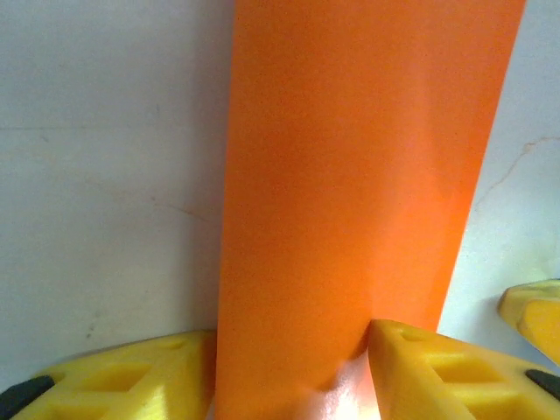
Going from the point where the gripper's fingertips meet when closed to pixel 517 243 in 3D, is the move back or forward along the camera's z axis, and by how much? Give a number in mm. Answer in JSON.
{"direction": "forward", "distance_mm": 45}

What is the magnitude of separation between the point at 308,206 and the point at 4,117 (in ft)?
0.195

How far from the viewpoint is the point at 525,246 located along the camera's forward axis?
0.142 m

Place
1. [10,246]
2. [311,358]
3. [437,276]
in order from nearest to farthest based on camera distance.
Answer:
[10,246] < [311,358] < [437,276]

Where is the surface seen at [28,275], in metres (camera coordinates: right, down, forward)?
(-0.050, 0.013, 0.067)

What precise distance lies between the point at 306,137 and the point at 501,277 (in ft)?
0.389

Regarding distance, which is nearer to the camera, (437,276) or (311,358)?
(311,358)

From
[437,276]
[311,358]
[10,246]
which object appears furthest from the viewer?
[437,276]

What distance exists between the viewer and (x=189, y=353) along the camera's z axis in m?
0.077

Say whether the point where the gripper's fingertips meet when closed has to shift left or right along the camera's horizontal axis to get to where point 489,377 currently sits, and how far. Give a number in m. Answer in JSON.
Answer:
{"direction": "right", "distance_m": 0.038}

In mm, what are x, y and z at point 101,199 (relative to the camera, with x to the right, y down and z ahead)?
(-36, -2, 69)

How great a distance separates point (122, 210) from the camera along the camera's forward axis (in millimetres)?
71

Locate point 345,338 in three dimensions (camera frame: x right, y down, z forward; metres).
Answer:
(0.018, 0.036, 0.095)

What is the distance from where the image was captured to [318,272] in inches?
3.33

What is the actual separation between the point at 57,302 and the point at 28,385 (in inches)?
0.62

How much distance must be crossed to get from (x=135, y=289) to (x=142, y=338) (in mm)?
14

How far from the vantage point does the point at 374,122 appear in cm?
8.2

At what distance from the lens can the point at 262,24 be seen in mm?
66

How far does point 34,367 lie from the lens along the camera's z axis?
0.241ft

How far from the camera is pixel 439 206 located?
0.105 meters

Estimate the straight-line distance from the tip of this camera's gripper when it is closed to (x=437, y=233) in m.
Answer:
0.058

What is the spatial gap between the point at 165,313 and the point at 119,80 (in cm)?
5.3

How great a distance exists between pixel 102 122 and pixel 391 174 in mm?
67

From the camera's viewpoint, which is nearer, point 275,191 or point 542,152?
point 275,191

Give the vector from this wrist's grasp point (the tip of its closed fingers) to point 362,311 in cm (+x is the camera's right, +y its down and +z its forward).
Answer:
(2.2, -0.6, 0.3)

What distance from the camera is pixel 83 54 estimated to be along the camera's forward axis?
0.197 feet

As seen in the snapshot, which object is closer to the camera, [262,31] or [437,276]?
[262,31]
